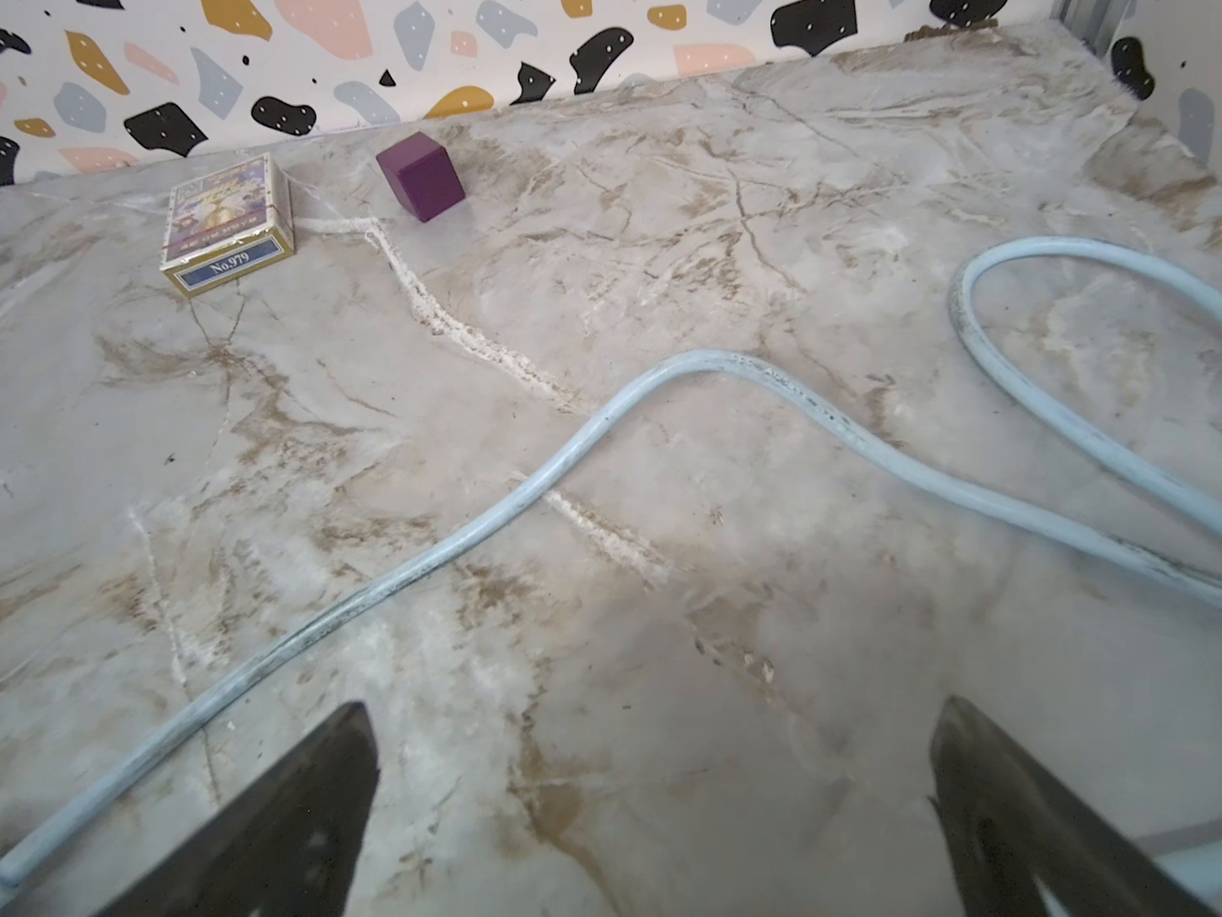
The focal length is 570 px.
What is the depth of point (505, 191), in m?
0.320
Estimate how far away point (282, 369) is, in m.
0.260
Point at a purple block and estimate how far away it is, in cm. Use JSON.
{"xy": [417, 165], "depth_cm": 29.7}
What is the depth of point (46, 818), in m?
0.162
